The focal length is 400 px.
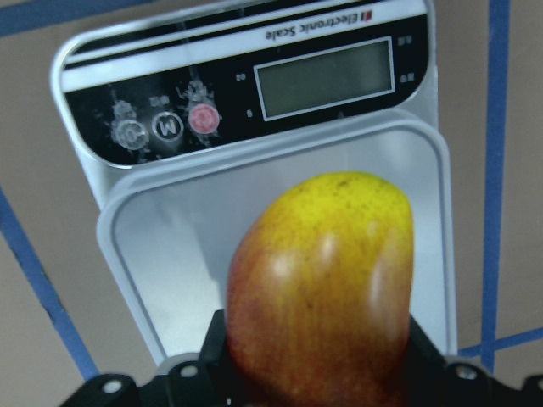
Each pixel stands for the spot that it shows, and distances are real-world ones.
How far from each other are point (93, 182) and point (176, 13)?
7.5 centimetres

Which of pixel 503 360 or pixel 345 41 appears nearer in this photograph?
pixel 345 41

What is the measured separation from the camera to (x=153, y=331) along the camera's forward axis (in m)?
0.181

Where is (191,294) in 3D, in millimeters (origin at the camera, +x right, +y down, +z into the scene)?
(-39, 42, 179)

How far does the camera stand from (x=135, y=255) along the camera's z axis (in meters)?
0.167

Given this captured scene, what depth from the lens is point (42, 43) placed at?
0.158 m

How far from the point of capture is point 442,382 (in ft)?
0.340

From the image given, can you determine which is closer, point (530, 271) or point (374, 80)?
point (374, 80)

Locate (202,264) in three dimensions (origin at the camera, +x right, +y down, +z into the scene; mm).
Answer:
(-33, 28, 174)

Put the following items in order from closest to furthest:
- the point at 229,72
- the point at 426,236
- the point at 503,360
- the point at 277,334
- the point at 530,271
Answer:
the point at 277,334
the point at 229,72
the point at 426,236
the point at 530,271
the point at 503,360

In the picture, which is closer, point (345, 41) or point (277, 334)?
point (277, 334)

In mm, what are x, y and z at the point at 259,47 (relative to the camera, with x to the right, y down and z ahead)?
(-7, -60, 153)

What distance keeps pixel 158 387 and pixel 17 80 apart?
0.449ft

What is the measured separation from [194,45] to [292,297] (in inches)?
3.94

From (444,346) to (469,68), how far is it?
0.150 m

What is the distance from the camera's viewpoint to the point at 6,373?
224 mm

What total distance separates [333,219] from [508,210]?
0.154 m

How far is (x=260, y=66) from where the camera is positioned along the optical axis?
156mm

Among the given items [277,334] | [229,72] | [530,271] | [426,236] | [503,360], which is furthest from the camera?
[503,360]

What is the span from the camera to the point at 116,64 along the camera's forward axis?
14.9 cm

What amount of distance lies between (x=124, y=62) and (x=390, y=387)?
0.480ft

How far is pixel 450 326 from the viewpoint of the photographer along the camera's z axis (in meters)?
0.220

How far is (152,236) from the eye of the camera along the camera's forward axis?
0.542 ft
